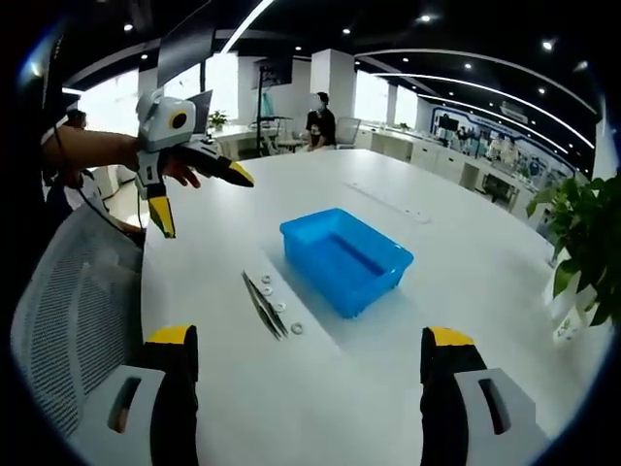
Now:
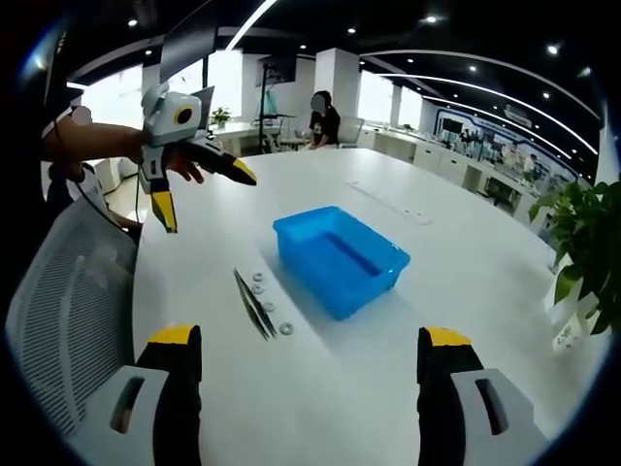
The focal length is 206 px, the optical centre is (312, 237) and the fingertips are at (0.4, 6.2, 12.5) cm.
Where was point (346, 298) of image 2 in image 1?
[353, 297]
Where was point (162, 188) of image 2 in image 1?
[159, 194]
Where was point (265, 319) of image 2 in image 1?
[276, 319]
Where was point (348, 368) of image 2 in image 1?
[358, 365]
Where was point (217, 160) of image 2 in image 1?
[214, 164]
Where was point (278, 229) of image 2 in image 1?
[285, 232]
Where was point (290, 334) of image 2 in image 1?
[301, 333]
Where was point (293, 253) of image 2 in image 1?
[301, 255]
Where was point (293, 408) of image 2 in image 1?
[297, 408]
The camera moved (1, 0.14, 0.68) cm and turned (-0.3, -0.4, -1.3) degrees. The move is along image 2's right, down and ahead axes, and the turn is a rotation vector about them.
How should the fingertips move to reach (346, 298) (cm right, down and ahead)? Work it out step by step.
In image 1: (353, 297)
Lens distortion: small
With the camera's turn undone = (353, 297) rotated by (0.3, 0.4, 1.3) degrees = (353, 297)
Disparity in x = 353 - 346 = 7 px, too small to triangulate
Depth by eye ≈ 19.4 cm
Right of the camera ≈ 3.4 cm
Down from the camera ≈ 6.0 cm
Offset = (right, down, depth) - fingertips = (3.4, 6.0, 19.4) - (0.4, 6.2, 12.5) = (3.0, -0.2, 6.9) cm
Between the fingers? no
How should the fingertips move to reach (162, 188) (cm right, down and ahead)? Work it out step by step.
In image 1: (159, 194)
Lens distortion: too large to triangulate
Depth by eye ≈ 20.4 cm
Right of the camera ≈ -19.0 cm
Down from the camera ≈ -6.1 cm
Offset = (right, down, depth) - fingertips = (-19.0, -6.1, 20.4) - (0.4, 6.2, 12.5) = (-19.4, -12.3, 7.9) cm
Between the fingers? no
